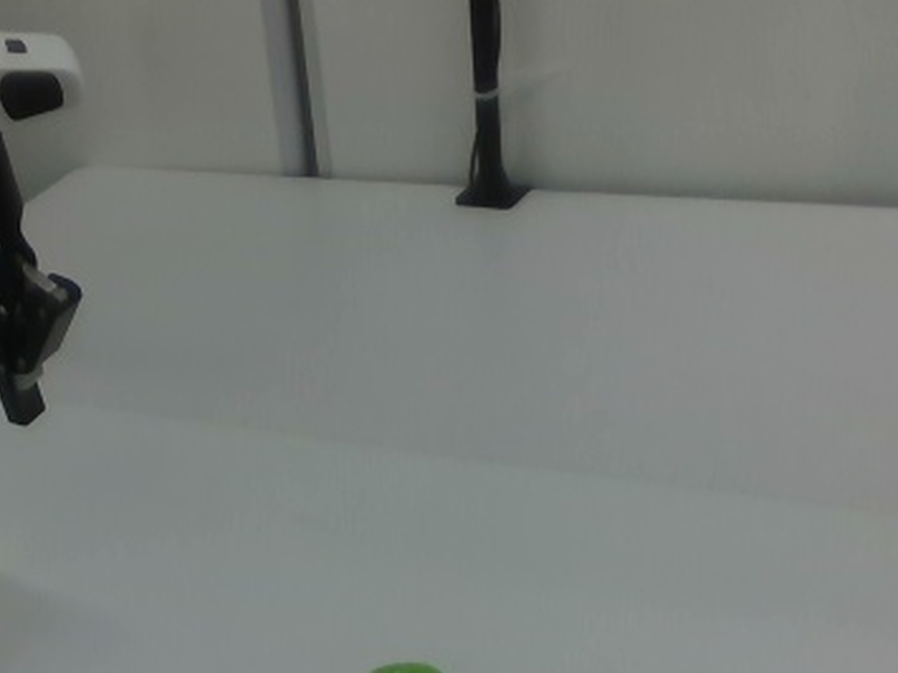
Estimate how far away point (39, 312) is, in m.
0.848
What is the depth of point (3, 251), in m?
0.838
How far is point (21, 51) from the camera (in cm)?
80.2
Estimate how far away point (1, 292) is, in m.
0.856
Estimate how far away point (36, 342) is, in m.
0.865
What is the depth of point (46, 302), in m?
0.840
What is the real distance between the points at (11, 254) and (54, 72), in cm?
10.3
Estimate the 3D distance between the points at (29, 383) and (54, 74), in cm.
18.9
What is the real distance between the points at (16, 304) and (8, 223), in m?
0.049
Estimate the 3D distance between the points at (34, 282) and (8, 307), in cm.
2.6
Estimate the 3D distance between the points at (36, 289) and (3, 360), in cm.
5.9
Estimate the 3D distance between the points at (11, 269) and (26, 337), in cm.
4.3
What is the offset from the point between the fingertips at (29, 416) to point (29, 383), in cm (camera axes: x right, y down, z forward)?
0.4, -1.8, -2.4
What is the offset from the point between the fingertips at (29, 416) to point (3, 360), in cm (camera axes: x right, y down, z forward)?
-0.8, -3.0, -4.0
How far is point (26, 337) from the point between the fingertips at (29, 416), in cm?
7.5
